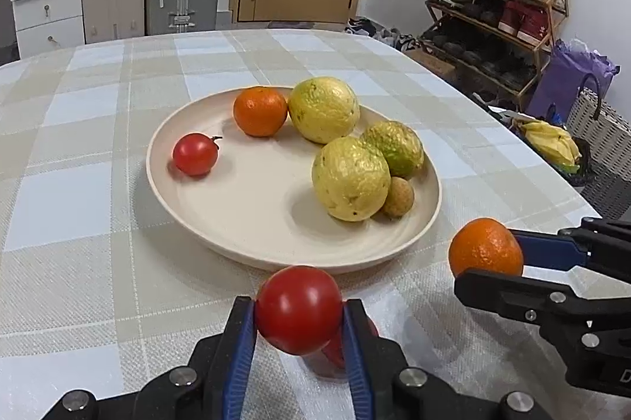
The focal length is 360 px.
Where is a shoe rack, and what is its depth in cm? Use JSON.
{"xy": [556, 4], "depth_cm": 120.8}
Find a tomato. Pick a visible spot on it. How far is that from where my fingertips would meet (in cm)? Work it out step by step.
Where the fingertips would meet: pixel (297, 309), depth ≈ 13.1 cm
Tomato: pixel (299, 306), depth ≈ 12.2 cm
Ahead = object depth − fingertip depth = 12.2 − 13.1 = -0.9 cm
Right of the fingertips ≈ 0.1 cm
Down from the fingertips ≈ -0.3 cm
Total distance = √(ahead² + right² + down²) = √((-0.9)² + 0.1² + (-0.3)²) = 1.0 cm
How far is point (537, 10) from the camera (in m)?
1.259
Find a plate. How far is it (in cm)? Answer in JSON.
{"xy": [256, 210], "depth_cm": 26.2}
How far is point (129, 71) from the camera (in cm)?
42.2
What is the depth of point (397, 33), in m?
2.262
